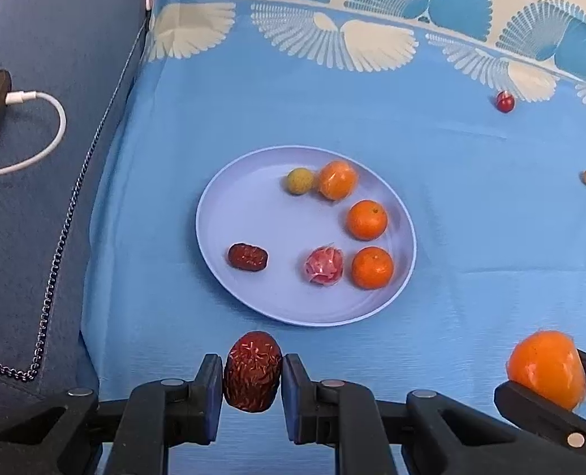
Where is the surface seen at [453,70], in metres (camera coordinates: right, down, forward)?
(0.265, -0.274, 0.614)

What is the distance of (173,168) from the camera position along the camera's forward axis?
41.8 centimetres

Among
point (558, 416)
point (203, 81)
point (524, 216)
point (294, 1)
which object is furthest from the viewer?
point (294, 1)

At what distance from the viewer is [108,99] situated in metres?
0.421

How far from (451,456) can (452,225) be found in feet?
1.281

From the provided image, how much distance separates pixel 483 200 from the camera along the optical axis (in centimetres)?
45.5

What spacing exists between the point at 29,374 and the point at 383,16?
0.705 meters

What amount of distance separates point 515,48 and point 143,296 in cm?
77.8

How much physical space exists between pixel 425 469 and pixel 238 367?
0.075m

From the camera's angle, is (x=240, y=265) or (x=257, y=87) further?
(x=257, y=87)

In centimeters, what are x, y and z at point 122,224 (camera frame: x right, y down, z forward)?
(-15.6, -1.3, 36.4)

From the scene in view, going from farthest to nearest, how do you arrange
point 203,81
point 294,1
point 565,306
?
1. point 294,1
2. point 203,81
3. point 565,306

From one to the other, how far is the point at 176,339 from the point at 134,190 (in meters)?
0.163

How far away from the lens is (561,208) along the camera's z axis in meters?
0.468

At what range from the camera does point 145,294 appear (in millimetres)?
330

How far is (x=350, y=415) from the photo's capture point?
0.086 metres

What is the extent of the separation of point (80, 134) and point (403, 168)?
0.345 meters

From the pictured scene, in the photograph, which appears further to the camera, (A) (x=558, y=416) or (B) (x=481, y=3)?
(B) (x=481, y=3)

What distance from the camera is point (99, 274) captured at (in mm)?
325

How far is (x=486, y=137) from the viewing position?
1.727 ft

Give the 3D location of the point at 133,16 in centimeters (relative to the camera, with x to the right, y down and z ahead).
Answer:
(-21.1, -31.0, 49.1)

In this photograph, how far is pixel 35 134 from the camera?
0.870ft

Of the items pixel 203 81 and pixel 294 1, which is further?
pixel 294 1
